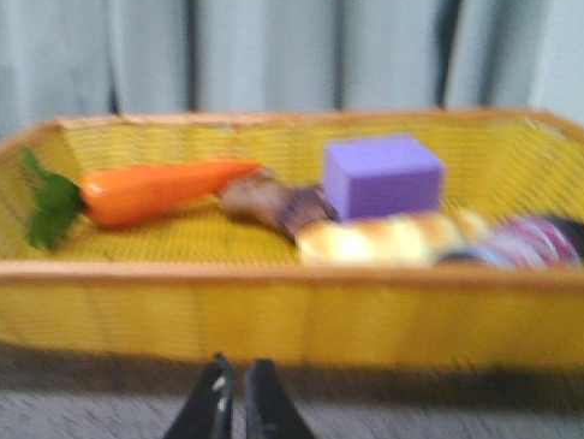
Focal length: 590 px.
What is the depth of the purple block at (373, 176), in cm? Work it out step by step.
True size ≈ 7.5 cm
Endpoints: (324, 182), (443, 169)
Apparent size = √((443 - 324)² + (182 - 169)²) = 120 px
Distance = focal length · true size / apparent size = 590 · 7.5 / 120 = 36.9 cm
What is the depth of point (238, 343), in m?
0.25
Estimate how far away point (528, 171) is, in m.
0.42
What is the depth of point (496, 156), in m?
0.45
